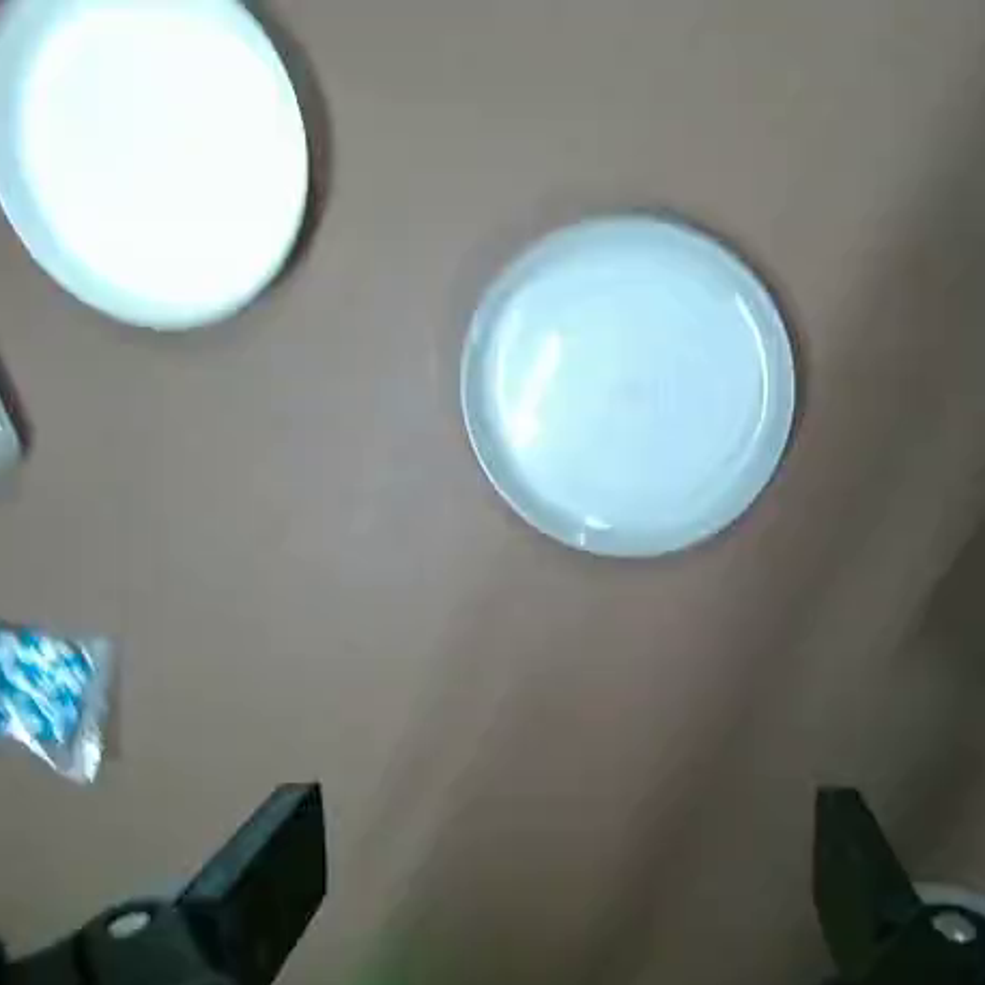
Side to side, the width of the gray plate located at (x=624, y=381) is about 18.6 centimeters.
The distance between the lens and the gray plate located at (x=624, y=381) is 47.2 centimeters.
